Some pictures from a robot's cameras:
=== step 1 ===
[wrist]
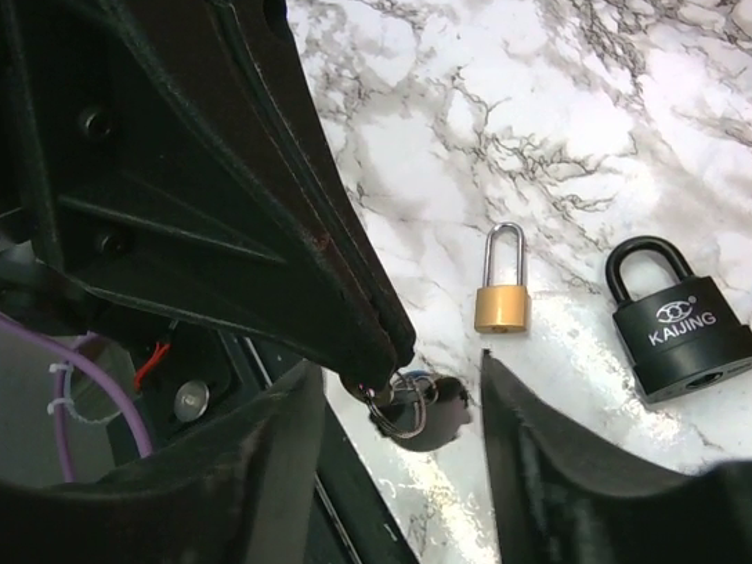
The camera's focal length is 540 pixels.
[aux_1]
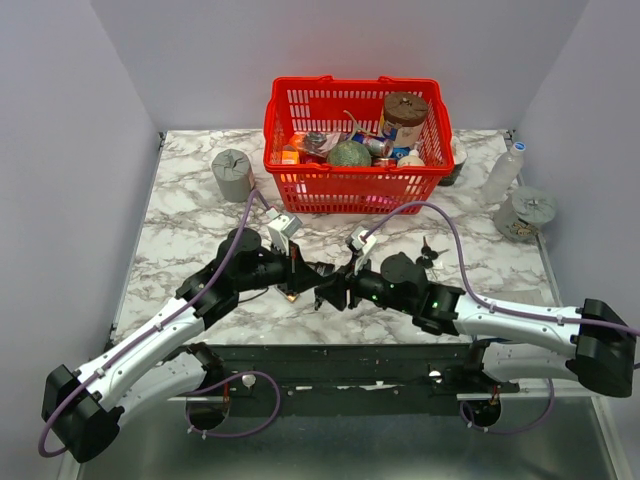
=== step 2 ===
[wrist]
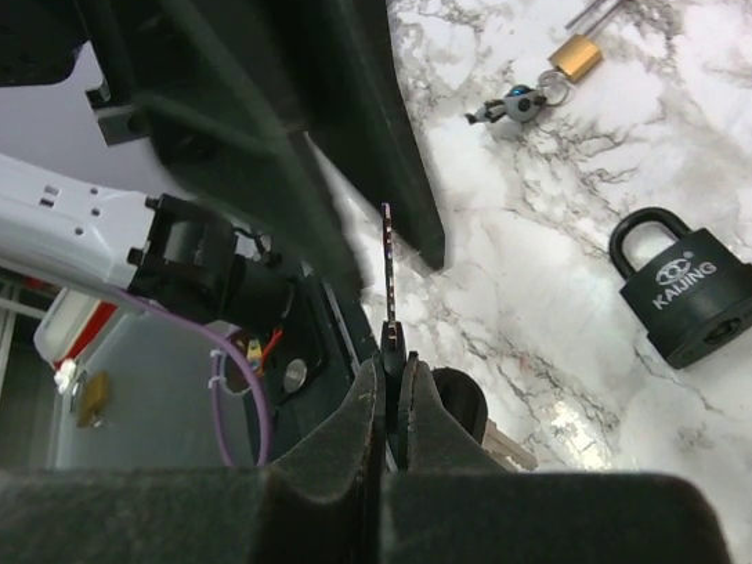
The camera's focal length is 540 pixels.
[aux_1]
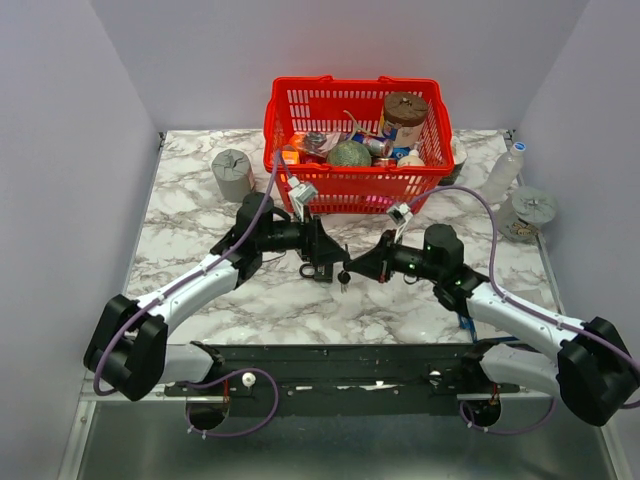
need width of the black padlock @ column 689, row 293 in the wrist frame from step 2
5.2 cm.
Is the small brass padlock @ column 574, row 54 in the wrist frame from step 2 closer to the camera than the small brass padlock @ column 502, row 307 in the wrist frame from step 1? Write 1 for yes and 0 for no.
0
